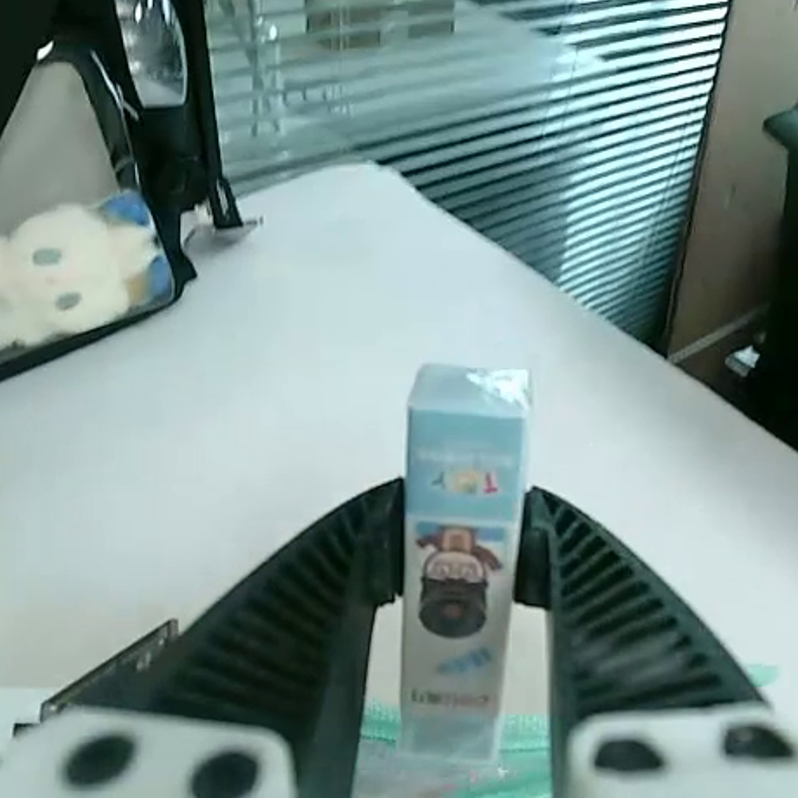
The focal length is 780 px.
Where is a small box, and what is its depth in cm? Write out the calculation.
Pixel: (465, 434)
Edge pixels: (404, 558), (515, 565)
Size in pixels = sqrt((515 - 404)^2 + (565 - 558)^2) = 111 px
Physical size ≈ 1.8 cm
Depth = focal length * physical size / size in pixels = 780 * 1.8 / 111 = 12.6 cm
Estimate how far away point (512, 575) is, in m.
0.127
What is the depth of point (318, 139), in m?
0.870
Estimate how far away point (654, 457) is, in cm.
54.0
